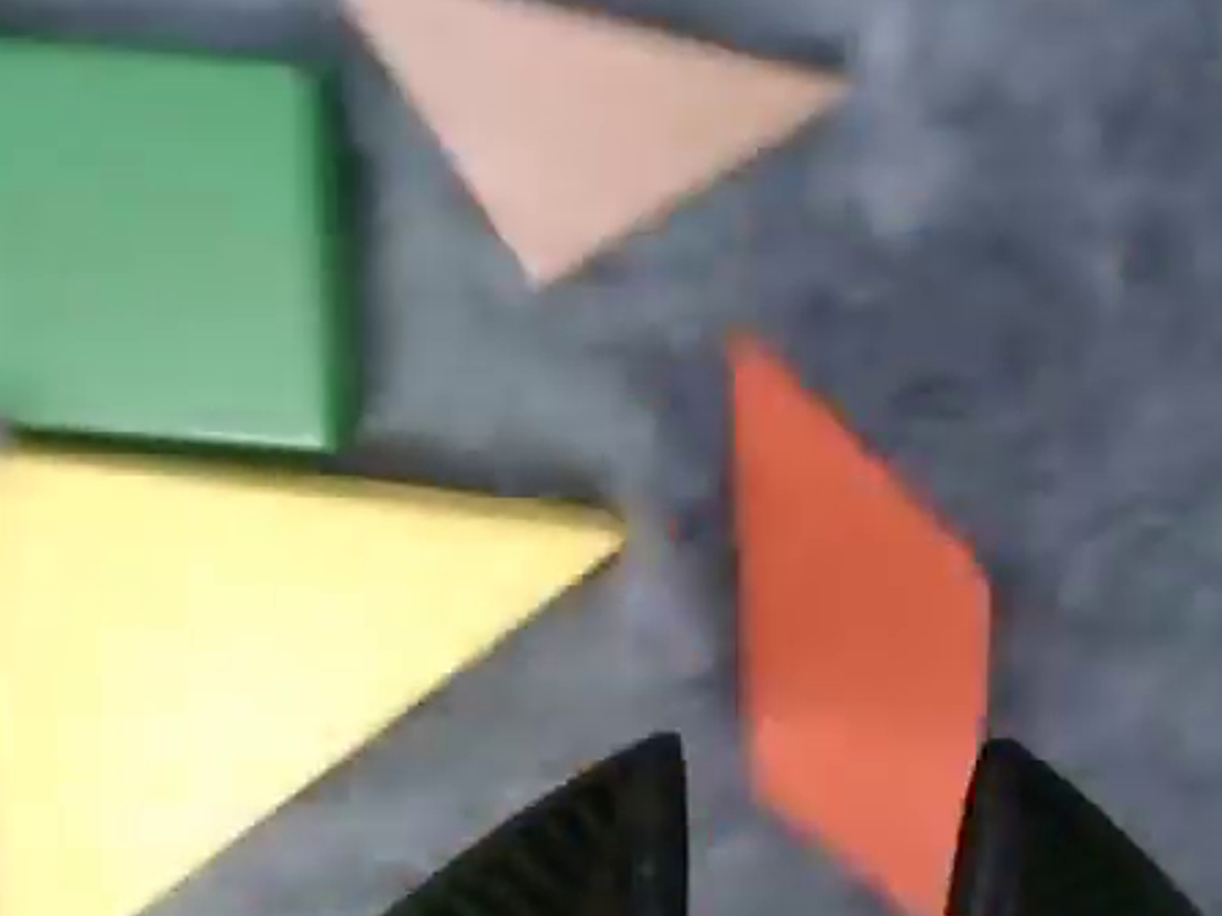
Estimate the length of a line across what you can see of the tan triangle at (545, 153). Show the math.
Real span ≈ 2.3 cm
Edges: (517, 260), (583, 9)
Span in pixels = √((583 − 517)² + (260 − 9)²) = 260 px
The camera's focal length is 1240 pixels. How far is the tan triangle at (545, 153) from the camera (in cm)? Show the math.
Depth = focal length × real span ÷ span in pixels = 1240 × 2.3 ÷ 260 = 11.0 cm
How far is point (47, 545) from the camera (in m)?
0.135
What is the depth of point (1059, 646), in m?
0.143
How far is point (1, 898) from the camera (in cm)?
14.9
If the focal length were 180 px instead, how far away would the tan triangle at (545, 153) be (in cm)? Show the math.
Depth = focal length × real span ÷ span in pixels = 180 × 2.3 ÷ 260 = 1.6 cm
